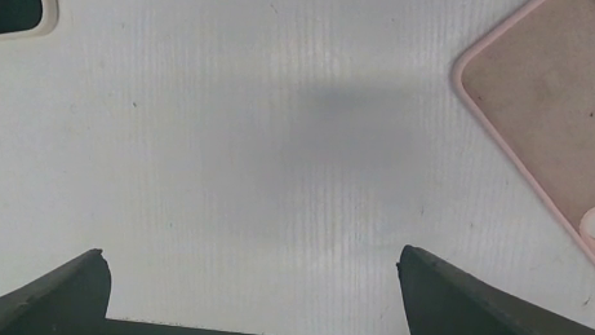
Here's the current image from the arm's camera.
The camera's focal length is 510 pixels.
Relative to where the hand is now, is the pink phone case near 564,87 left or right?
right
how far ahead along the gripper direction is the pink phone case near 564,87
About 11.9 centimetres.
